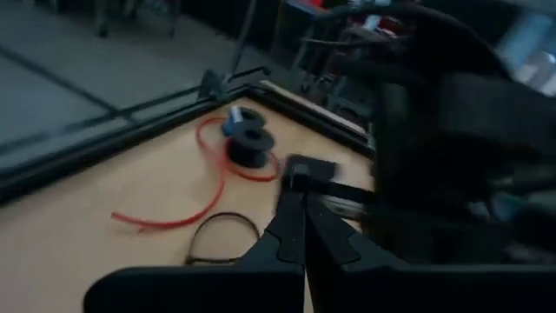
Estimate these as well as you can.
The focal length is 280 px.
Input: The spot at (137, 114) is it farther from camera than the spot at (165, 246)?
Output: yes
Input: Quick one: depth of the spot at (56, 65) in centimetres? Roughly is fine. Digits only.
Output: 188
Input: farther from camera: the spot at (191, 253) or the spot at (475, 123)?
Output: spot at (191, 253)
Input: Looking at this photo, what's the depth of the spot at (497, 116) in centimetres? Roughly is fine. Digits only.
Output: 13
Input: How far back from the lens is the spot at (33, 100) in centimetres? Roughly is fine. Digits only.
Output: 150
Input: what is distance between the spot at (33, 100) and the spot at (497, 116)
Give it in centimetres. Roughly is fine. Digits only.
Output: 200
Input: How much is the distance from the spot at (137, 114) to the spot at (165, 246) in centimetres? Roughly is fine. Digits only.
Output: 176
